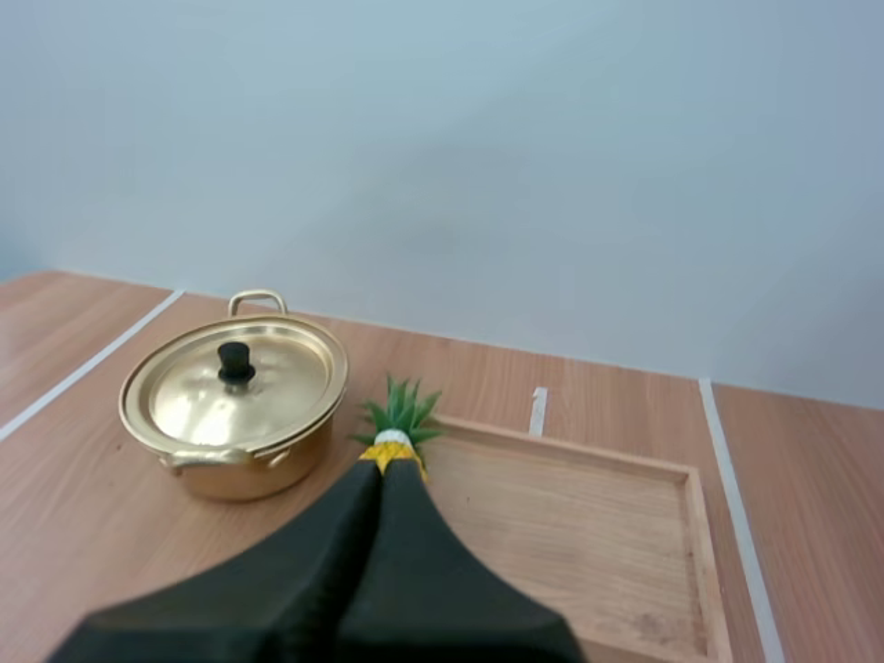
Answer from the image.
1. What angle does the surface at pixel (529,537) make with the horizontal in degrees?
1 deg
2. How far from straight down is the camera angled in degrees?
55 deg
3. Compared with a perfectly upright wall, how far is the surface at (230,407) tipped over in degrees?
82 deg
